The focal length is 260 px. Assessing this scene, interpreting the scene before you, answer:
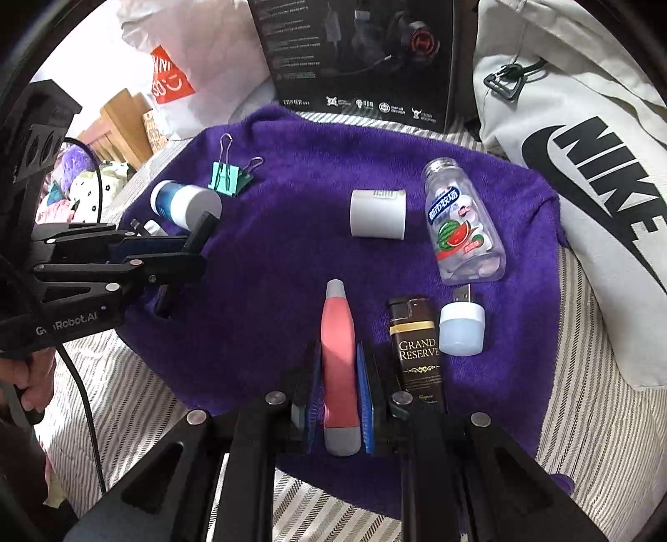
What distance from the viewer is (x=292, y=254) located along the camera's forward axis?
0.529ft

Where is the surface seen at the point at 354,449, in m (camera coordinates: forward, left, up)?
(0.097, -0.007, -0.074)

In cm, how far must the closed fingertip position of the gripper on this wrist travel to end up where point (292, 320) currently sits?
3.3

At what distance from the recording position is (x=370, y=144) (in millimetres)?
172

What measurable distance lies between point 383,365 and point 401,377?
0.076ft

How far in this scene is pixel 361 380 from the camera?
9.1cm

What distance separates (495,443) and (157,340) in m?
0.19

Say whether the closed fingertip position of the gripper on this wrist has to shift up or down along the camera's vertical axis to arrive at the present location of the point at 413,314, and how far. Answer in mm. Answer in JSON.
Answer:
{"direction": "up", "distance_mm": 21}

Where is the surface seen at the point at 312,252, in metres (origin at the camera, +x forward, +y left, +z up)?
(0.160, 0.017, 0.019)

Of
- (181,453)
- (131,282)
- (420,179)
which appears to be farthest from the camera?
(420,179)

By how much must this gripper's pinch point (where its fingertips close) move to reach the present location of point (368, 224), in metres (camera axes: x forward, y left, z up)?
(0.012, -0.016, 0.070)

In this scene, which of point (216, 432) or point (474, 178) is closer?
point (216, 432)

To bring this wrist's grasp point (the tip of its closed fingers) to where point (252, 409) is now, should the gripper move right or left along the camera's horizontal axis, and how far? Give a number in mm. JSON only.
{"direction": "left", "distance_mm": 28}

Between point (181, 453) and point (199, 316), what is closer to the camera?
point (181, 453)

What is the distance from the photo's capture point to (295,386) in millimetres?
83

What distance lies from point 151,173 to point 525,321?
449mm

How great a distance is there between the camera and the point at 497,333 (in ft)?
0.39

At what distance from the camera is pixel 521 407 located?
82mm

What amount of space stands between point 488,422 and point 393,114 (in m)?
0.27

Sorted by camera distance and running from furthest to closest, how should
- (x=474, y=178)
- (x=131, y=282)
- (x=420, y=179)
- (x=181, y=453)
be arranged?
(x=420, y=179)
(x=474, y=178)
(x=131, y=282)
(x=181, y=453)

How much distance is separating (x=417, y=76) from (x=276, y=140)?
0.479 ft

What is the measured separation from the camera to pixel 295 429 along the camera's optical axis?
0.07 metres

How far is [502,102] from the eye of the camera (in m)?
0.13

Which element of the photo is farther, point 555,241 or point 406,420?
point 555,241

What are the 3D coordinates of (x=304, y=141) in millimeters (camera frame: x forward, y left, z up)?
(193, 29, 120)

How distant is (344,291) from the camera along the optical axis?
140mm

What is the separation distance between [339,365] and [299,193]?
0.435 feet
